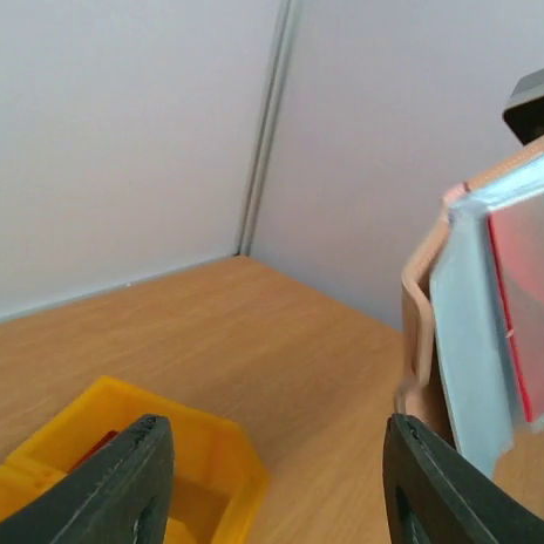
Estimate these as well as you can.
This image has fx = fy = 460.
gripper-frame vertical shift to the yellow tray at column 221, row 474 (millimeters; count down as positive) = 276
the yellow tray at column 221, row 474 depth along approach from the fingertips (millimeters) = 230
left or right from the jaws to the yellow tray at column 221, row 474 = left
